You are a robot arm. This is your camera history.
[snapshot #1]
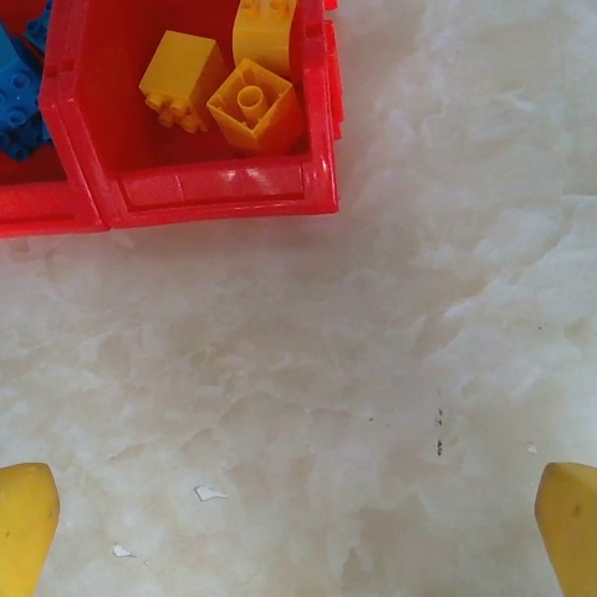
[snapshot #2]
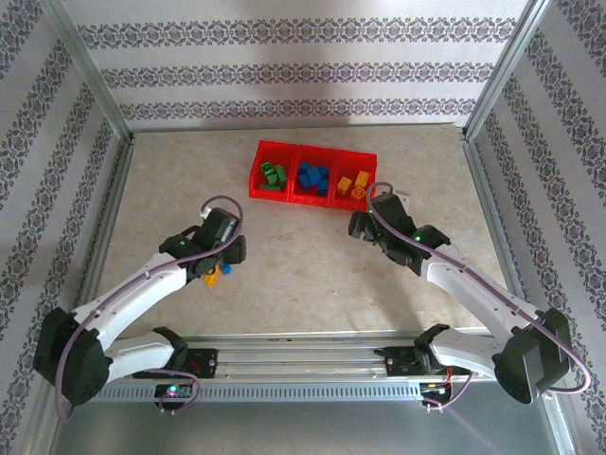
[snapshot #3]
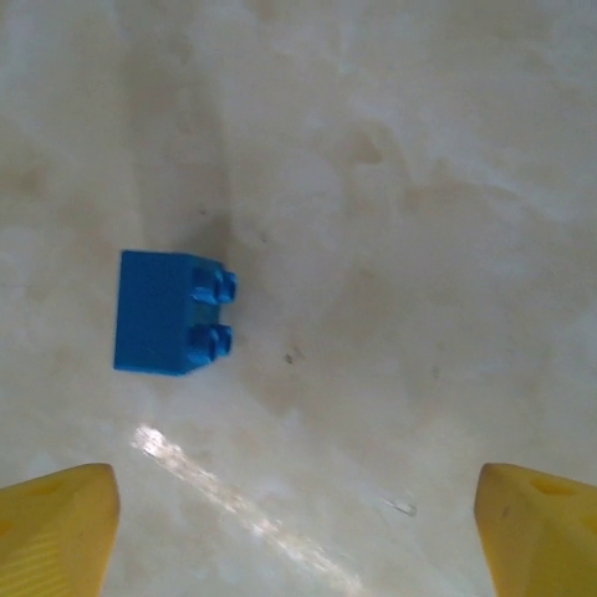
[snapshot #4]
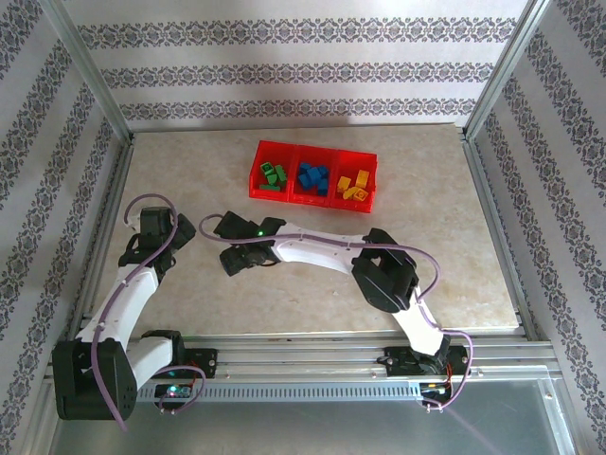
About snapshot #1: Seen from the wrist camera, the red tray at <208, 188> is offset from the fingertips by 0.042 meters to the left.
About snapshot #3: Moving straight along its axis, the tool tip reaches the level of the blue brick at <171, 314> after 0.043 meters.
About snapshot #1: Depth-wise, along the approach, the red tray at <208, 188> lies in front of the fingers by 0.168 meters.
